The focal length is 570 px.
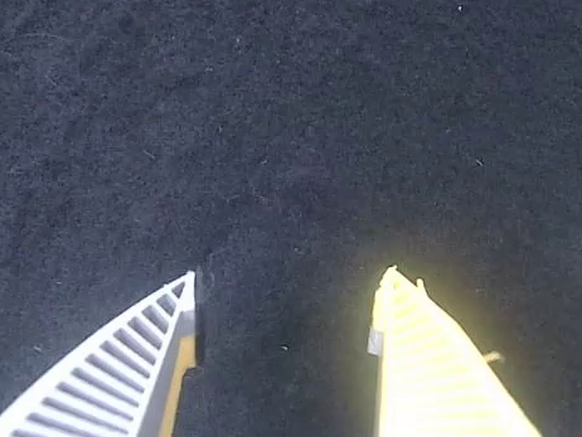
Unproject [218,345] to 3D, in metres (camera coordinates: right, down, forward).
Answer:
(-0.021, 0.037, 0.167)

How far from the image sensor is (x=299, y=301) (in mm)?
175

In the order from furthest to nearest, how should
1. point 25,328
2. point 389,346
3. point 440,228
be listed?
point 440,228 > point 25,328 > point 389,346

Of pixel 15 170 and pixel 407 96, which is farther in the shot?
pixel 407 96

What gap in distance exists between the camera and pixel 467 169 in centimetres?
19.8

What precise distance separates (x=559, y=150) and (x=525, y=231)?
3.5cm

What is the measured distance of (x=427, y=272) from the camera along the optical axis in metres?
0.18

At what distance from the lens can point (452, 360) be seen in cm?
10.6

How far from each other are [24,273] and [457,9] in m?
0.18

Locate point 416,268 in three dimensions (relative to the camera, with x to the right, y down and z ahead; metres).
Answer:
(0.040, 0.016, 0.184)

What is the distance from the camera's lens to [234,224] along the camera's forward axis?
17.9cm

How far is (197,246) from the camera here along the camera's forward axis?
0.17 m

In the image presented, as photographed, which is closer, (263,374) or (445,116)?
(263,374)

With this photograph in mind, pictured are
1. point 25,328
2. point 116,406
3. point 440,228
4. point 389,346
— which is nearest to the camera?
point 116,406

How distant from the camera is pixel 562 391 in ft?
0.59

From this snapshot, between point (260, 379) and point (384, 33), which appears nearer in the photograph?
point (260, 379)

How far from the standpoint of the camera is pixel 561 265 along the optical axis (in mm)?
193

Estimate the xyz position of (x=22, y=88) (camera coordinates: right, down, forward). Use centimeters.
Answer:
(-8.6, -4.2, 18.0)

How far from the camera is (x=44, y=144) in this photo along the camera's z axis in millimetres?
176

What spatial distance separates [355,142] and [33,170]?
0.341 feet

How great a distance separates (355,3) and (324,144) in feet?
0.20

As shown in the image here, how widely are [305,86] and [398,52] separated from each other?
0.125ft
